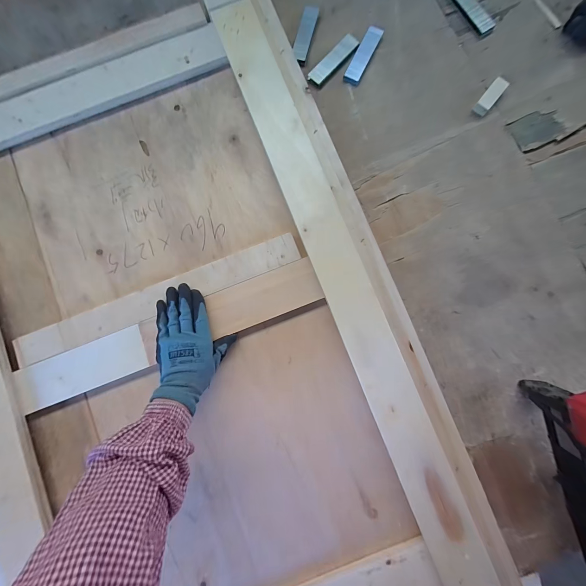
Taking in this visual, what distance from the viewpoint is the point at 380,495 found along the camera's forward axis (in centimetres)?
39.2

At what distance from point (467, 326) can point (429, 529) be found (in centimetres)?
29.6

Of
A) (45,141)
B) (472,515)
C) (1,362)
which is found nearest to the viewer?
(472,515)

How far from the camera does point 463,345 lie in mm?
421

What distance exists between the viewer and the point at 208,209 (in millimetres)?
438

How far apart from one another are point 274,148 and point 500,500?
0.656 m

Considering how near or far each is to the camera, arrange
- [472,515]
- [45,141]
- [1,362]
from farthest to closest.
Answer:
[45,141]
[1,362]
[472,515]

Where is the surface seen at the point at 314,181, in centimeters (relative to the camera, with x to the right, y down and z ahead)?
(3.3, -17.5, 40.3)

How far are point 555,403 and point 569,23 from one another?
2.070 ft

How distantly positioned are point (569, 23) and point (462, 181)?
0.333 metres

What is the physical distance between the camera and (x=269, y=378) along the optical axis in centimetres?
41.1

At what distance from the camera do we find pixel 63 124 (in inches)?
17.73

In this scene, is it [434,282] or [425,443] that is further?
[434,282]

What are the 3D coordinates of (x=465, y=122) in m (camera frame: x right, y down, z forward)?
(0.299, -0.297, 0.448)

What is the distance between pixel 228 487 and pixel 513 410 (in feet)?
1.515

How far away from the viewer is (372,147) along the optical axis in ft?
1.475

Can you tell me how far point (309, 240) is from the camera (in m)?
0.396

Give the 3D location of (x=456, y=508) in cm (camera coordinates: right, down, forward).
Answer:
(22.4, 29.5, 35.3)

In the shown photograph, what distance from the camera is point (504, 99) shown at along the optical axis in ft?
1.466

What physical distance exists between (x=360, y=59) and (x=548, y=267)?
476mm

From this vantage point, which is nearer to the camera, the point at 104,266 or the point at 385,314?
the point at 385,314

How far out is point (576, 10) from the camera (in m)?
0.448
